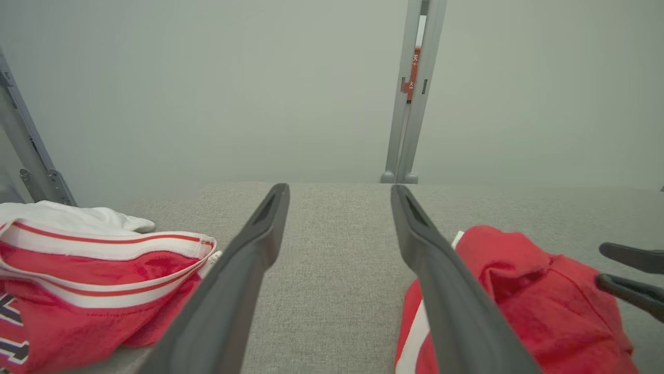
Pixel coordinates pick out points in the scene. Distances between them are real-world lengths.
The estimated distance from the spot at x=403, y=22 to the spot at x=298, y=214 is 495mm.
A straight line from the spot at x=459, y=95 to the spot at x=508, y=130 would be 179mm long.
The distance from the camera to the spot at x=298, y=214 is 336mm.
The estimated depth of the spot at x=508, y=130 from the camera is 667mm.
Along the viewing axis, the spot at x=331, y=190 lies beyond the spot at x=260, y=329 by 199mm.
